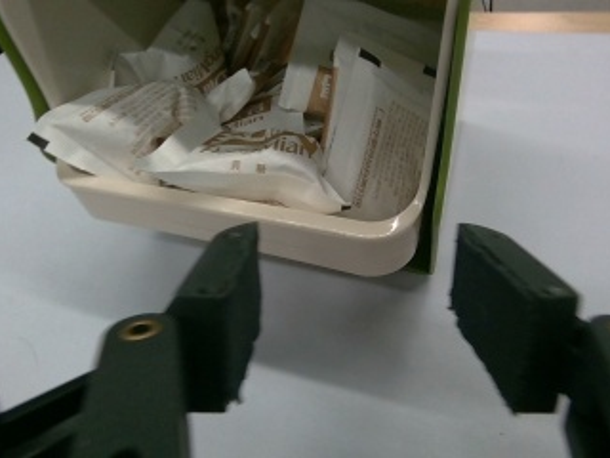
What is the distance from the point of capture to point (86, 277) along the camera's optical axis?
20.1cm

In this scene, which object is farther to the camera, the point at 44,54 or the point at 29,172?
the point at 29,172

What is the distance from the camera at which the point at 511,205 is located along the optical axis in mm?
191

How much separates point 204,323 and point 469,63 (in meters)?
0.282

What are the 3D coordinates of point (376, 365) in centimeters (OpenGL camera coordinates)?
(2.6, -5.0, -14.9)

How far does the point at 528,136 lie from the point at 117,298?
0.741ft

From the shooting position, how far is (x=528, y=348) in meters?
0.069

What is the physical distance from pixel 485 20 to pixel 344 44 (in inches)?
11.94

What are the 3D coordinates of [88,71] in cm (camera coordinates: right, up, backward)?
(-7.9, 5.8, -15.5)

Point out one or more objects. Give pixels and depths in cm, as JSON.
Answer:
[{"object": "packets", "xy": [235, 142], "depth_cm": 13.7}]

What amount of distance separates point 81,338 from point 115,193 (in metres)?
0.077

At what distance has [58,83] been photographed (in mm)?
144

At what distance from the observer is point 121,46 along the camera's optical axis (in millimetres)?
167

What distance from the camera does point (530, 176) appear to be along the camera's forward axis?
20.2 cm

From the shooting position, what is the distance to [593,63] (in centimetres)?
26.3

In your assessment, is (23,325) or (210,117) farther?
(23,325)

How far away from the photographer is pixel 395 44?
15.9 cm

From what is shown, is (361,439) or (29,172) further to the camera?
(29,172)
